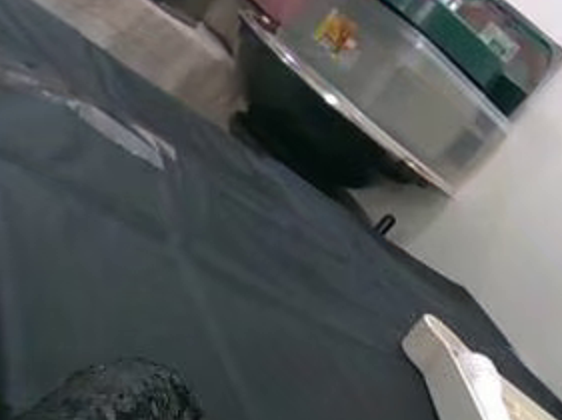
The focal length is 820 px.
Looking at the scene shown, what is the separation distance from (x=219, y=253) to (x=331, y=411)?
15.1 centimetres

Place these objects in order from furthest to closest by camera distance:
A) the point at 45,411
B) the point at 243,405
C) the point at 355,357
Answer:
1. the point at 355,357
2. the point at 243,405
3. the point at 45,411

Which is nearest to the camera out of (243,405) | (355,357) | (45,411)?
(45,411)

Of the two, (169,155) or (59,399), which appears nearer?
(59,399)

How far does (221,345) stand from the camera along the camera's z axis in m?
0.473

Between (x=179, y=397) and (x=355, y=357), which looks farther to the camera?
(x=355, y=357)

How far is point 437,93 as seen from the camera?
1.205m

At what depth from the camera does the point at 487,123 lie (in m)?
1.282

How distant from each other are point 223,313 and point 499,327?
2.527 feet

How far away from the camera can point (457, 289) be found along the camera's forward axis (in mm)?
1176

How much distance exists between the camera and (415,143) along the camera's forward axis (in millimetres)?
1252

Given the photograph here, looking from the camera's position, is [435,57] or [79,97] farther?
[435,57]

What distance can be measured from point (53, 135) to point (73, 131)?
0.031 m

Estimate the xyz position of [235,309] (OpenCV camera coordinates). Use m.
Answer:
(-0.030, 0.065, 0.528)

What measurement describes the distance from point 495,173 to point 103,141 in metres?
0.837

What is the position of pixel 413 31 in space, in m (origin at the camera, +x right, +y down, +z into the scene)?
(0.185, -0.248, 1.153)

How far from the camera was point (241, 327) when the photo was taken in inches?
20.26

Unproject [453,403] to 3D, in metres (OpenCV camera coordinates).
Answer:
(0.142, 0.160, 0.647)

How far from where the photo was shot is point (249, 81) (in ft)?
4.039

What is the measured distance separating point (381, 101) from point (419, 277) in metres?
0.282

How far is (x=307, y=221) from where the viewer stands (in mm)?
845

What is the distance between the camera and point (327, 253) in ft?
2.637

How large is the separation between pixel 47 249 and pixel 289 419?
15.8 centimetres
